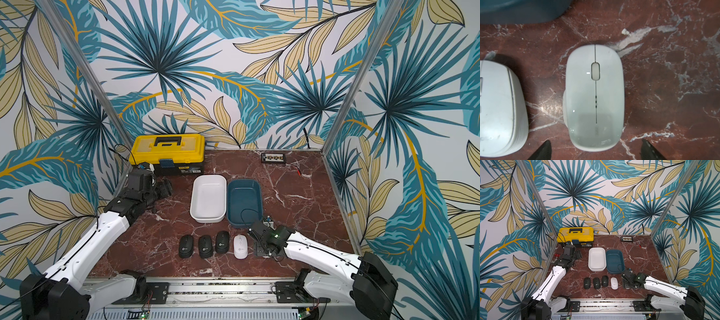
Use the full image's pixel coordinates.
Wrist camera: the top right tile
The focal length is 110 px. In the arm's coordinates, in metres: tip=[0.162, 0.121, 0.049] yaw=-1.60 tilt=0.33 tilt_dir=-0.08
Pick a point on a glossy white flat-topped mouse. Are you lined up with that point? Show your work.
Glossy white flat-topped mouse: pixel (595, 96)
Where the gripper would land: (596, 141)
Offset right in the picture ≈ -0.002 m
Offset up in the picture ≈ 0.038 m
Picture right, in the arm's axes = (cos(yaw), sin(yaw)) = (cos(-1.60), sin(-1.60)) = (-0.029, -1.000)
Picture up, in the arm's axes = (-sin(yaw), cos(yaw)) = (1.000, -0.029)
Move = offset right × picture right + offset up × picture up = -0.002 × (-0.029, -1.000) + 0.038 × (1.000, -0.029) = (0.038, 0.001) m
Goal = tip + move = (0.162, 0.121) + (0.038, 0.001) = (0.200, 0.122) m
Distance to move = √(0.038² + 0.001²) = 0.038 m
Lined up (within 0.02 m)? 0.038 ≥ 0.02, so no
